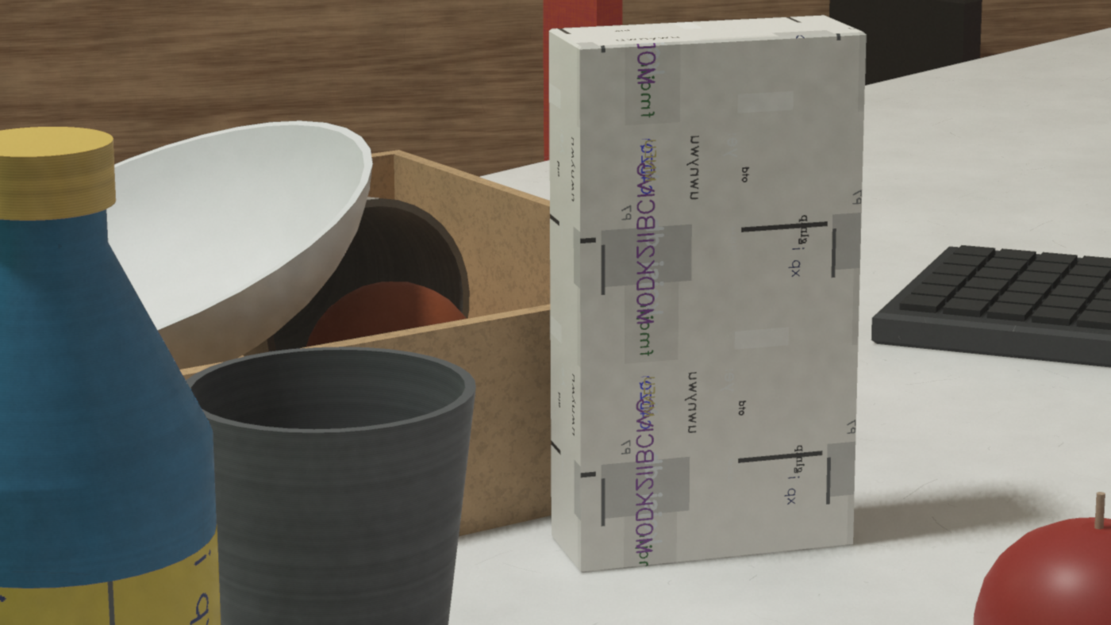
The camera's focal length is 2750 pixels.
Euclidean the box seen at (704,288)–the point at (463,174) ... 27.8 centimeters
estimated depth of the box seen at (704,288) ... 89.5 centimeters
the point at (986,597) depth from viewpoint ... 76.9 centimeters
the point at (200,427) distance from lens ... 57.3 centimeters
